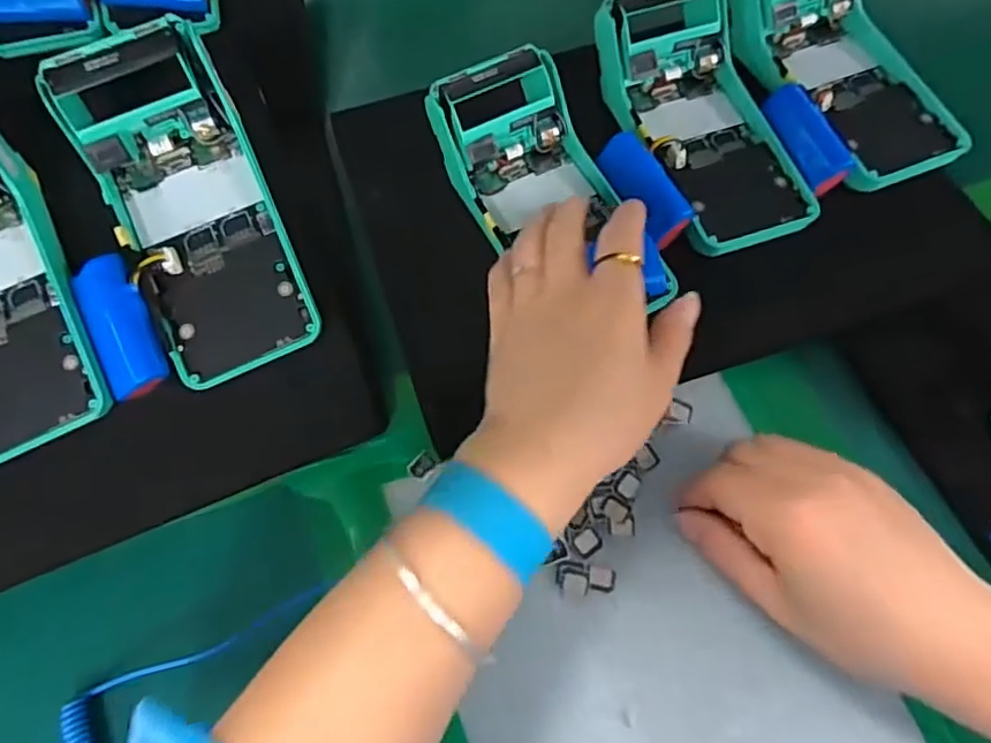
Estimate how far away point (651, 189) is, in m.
0.376
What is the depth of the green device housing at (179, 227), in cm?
33.7
